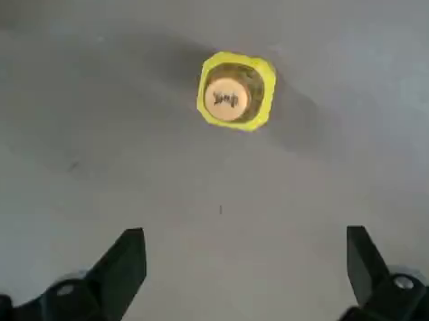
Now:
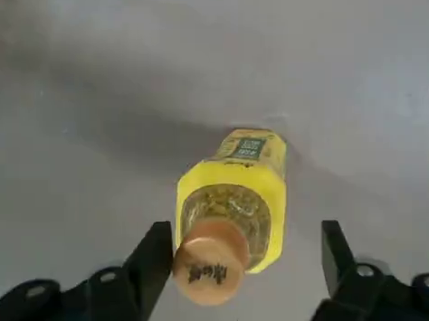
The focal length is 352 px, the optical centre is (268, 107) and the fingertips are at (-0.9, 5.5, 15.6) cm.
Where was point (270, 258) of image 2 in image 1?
[260, 119]
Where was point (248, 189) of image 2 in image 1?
[254, 69]
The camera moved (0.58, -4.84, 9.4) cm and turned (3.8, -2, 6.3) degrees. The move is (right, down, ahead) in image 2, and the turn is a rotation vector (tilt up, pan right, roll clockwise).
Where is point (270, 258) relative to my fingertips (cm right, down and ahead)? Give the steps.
Match in image 1: (260, 119)
Lens distortion: small
Corrected for the turn = (260, 119) rotated by (-3.8, 2, -6.3) degrees = (275, 143)
Disparity in y = 143 − 258 = -115 px
Pixels from centre = 143 − 107 = 36 px
Depth = (focal length × move down − pixels from centre × move ahead) / disparity = (352 × (-4.84) − 36 × 9.4) / (-115) = (-1703.68 − 338.4) / (-115) = -2042.08 / (-115) = 17.8 cm
Right of the camera = (x − centre x) × depth / focal length = (270 − 268) × 17.8 / 352 = 0.1 cm
Down from the camera = (y − centre y) × depth / focal length = (258 − 107) × 17.8 / 352 = 7.6 cm
From the fingertips = (right, down, depth) − fingertips = (0.1, 7.6, 17.8) − (-0.9, 5.5, 15.6) = (1.0, 2.1, 2.2) cm
Between the fingers? no
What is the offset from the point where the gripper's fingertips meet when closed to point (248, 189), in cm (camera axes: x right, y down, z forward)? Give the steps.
Match in image 1: (254, 69)
Lens distortion: small
Corrected for the turn = (254, 69) rotated by (-3.8, 2, -6.3) degrees = (264, 94)
Disparity in y = 94 − 189 = -95 px
Pixels from centre = 94 − 107 = -13 px
Depth = (focal length × move down − pixels from centre × move ahead) / disparity = (352 × (-4.84) − (-13) × 9.4) / (-95) = (-1703.68 − (-122.2)) / (-95) = -1581.48 / (-95) = 16.6 cm
Right of the camera = (x − centre x) × depth / focal length = (248 − 268) × 16.6 / 352 = -0.9 cm
Down from the camera = (y − centre y) × depth / focal length = (189 − 107) × 16.6 / 352 = 3.9 cm
From the fingertips = (right, down, depth) − fingertips = (-0.9, 3.9, 16.6) − (-0.9, 5.5, 15.6) = (0.0, -1.6, 1.0) cm
Between the fingers? maybe
